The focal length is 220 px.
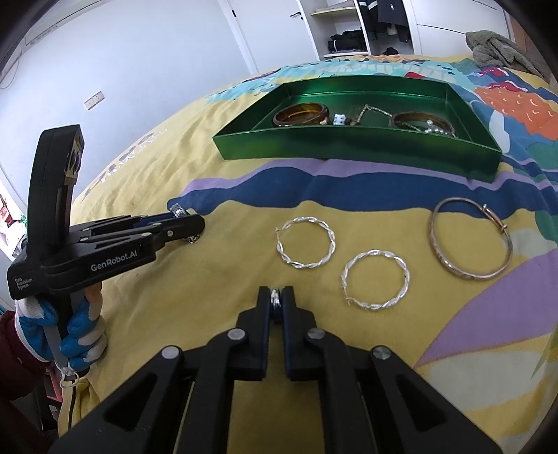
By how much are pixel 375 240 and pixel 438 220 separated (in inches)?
2.05

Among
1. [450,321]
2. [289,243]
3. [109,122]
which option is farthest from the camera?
[109,122]

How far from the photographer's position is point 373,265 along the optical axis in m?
0.114

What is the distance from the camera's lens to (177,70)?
140.5cm

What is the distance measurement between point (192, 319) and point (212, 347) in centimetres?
7.6

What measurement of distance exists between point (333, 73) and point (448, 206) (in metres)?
0.496

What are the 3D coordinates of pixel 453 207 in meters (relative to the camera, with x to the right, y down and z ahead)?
(0.129, -0.020, 0.115)

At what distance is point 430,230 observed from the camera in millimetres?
113

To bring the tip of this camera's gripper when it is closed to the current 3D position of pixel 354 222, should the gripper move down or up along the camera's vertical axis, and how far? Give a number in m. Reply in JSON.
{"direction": "up", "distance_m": 0.045}

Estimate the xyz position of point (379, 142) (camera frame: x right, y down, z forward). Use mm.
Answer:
(85, -76, 150)

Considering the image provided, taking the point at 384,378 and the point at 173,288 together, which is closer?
the point at 384,378

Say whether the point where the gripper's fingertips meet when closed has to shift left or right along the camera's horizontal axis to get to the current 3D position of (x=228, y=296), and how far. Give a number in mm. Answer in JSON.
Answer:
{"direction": "left", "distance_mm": 32}

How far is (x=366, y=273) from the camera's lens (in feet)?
0.369

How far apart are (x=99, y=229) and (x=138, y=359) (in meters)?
0.118

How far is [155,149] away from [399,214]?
553 mm

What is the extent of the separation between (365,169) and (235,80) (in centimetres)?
255.0

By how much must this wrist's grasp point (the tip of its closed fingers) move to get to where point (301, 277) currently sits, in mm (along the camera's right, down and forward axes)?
(14, -12, -4)

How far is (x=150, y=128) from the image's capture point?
146.3 cm

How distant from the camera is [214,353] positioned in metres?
0.061

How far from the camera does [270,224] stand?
0.523 ft

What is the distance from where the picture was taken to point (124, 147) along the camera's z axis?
1.335m

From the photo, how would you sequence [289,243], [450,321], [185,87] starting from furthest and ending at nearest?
[185,87]
[289,243]
[450,321]

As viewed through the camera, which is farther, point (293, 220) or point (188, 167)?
point (188, 167)

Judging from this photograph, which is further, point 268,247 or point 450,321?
point 268,247

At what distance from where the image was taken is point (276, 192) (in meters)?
0.177

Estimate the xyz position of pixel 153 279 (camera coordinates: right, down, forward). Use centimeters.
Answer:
(-11.0, 4.0, 16.6)

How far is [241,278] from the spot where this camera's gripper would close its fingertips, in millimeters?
27
